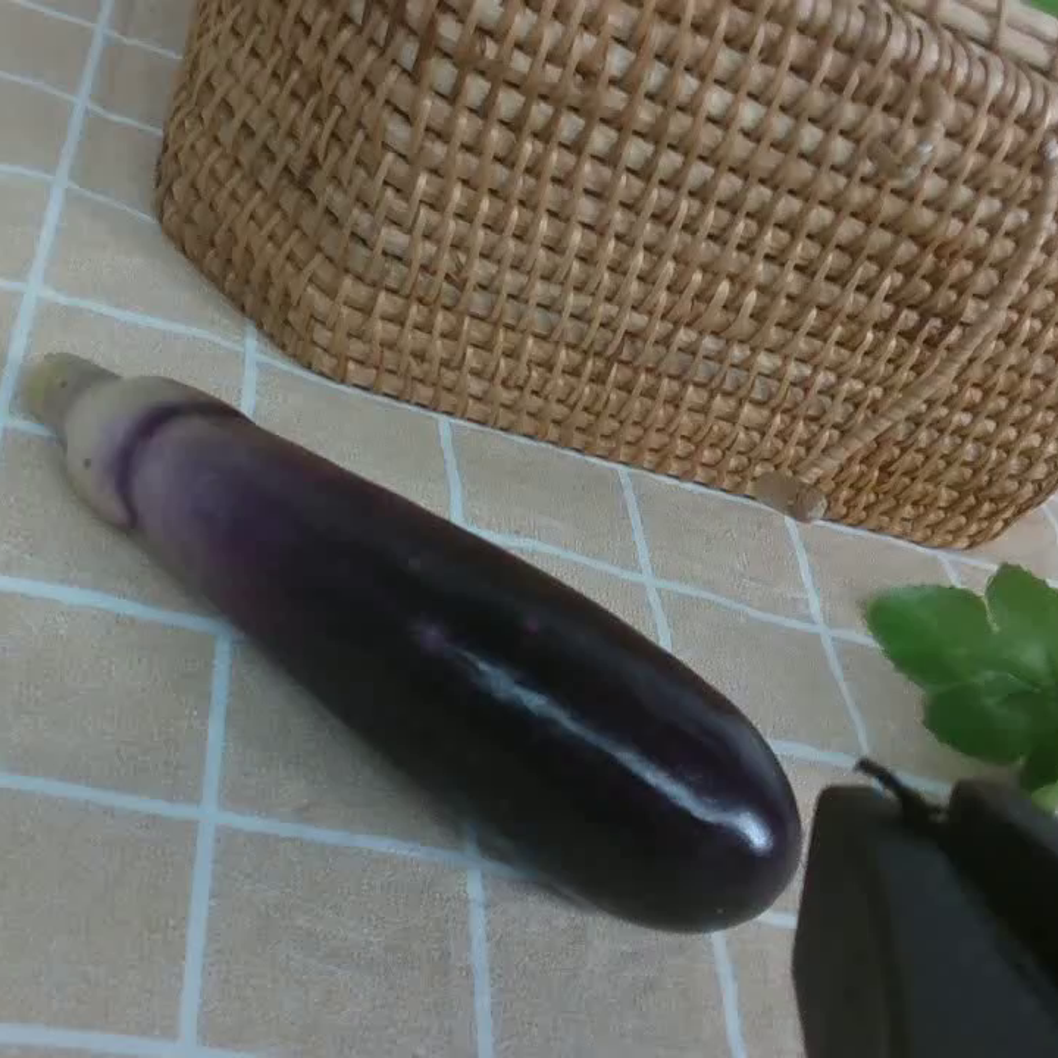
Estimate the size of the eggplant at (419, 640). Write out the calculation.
Actual size ~ 17.1 cm
Endpoints: (26, 367), (781, 892)
Size in the image = sqrt((781 - 26)**2 + (892 - 367)**2) = 920 px
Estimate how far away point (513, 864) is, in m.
0.242
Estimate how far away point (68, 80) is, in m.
0.357
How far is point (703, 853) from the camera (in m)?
0.204
